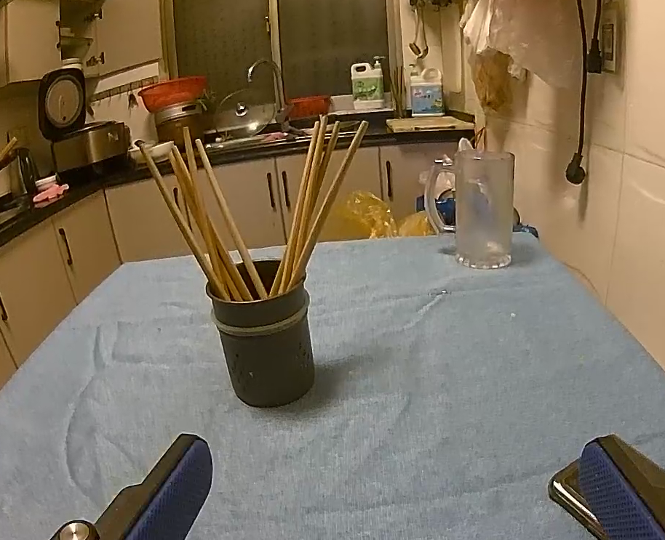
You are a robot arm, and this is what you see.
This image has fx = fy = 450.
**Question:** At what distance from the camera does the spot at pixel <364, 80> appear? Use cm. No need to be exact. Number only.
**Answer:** 192

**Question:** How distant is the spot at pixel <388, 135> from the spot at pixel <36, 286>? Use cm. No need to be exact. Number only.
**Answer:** 126

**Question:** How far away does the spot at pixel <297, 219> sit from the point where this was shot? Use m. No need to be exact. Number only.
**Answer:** 0.36

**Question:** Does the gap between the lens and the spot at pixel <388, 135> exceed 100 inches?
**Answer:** Nope

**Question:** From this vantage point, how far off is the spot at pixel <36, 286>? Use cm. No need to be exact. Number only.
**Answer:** 117

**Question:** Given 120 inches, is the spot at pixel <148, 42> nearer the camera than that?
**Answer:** Yep

